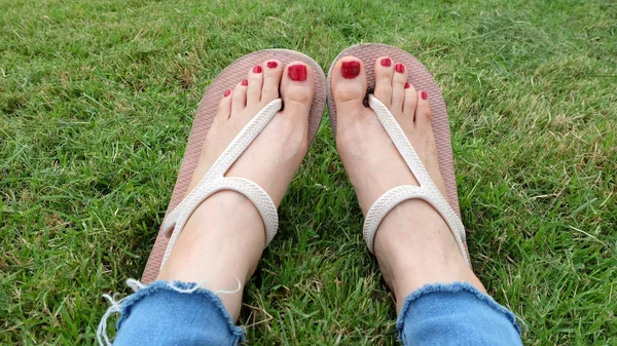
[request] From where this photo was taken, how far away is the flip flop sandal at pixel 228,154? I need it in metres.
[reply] about 0.508 m
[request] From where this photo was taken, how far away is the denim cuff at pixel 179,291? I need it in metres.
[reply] about 0.376 m
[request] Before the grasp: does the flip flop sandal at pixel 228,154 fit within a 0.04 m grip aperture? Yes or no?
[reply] no
